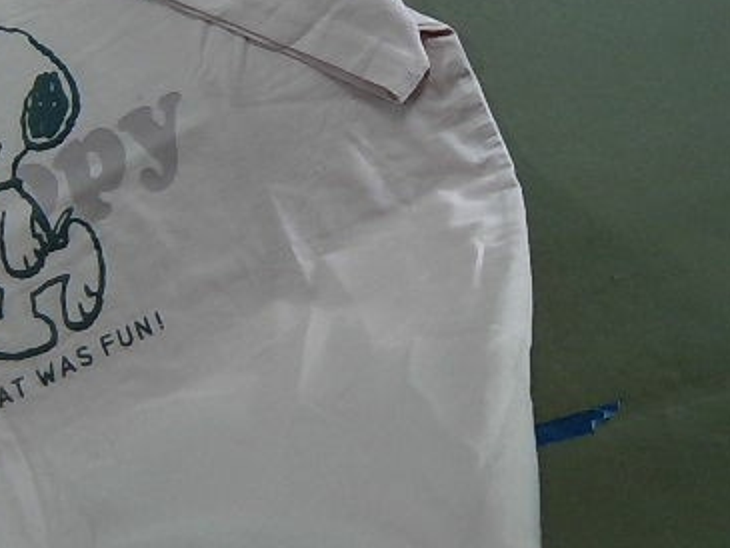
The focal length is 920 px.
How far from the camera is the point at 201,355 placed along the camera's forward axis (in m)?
0.413

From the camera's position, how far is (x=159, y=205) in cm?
44.0

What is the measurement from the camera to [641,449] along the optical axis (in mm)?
416

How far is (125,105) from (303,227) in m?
0.122

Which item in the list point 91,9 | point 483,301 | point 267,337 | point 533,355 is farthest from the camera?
point 91,9

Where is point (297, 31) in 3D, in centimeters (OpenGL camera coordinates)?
(-3.4, 12.1, -45.6)

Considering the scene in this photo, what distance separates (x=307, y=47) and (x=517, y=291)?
0.173m

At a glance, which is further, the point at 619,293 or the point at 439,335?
the point at 619,293

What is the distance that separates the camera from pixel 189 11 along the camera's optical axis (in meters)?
0.472

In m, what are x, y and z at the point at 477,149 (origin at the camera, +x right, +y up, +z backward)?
(0.050, 0.056, -0.412)

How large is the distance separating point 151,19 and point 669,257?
28.6 centimetres

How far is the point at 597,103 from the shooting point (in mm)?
435

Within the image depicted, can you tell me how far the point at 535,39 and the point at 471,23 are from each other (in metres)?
0.033

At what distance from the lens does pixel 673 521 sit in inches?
16.14

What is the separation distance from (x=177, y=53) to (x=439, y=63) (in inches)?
5.28

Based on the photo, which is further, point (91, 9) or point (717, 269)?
point (91, 9)

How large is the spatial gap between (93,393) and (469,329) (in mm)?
175

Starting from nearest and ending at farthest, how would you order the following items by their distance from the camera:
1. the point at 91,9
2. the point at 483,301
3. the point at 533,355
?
the point at 483,301 < the point at 533,355 < the point at 91,9

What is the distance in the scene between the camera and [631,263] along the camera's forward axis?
0.425m

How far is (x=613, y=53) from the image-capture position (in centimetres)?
43.5

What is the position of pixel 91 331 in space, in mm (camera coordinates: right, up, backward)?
(-123, -25, -437)

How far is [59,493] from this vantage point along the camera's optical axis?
0.417m

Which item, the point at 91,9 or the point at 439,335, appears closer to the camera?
the point at 439,335
